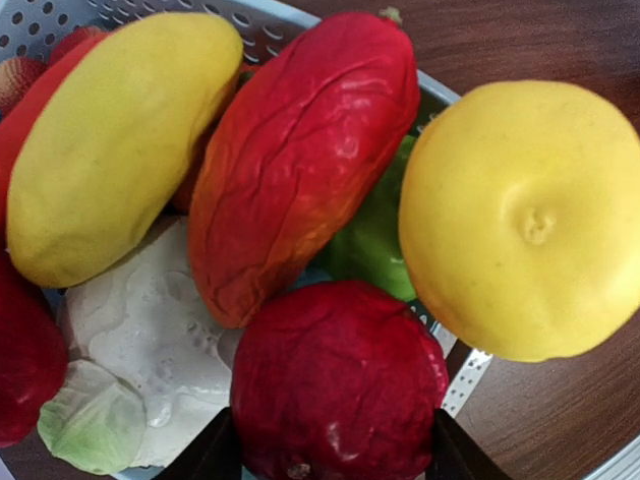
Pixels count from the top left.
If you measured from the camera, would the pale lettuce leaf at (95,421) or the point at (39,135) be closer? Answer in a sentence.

Between the pale lettuce leaf at (95,421) and the point at (39,135), the one more in the foreground is the point at (39,135).

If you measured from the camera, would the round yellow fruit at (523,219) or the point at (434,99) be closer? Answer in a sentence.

Between the round yellow fruit at (523,219) and the point at (434,99), the one more in the foreground is the round yellow fruit at (523,219).

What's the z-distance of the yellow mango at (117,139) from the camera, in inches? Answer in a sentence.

From the lens, the yellow mango at (117,139) is about 3.2 inches away.

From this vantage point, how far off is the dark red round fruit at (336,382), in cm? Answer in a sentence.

The estimated depth of the dark red round fruit at (336,382) from the camera is 7.3 centimetres.

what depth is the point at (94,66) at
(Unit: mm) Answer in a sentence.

Looking through the camera, the point at (94,66) is about 75 millimetres away.

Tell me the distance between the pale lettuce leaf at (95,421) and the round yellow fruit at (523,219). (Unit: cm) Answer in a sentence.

A string stretched from the pale lettuce leaf at (95,421) to the round yellow fruit at (523,219) would measure 15.4 centimetres.

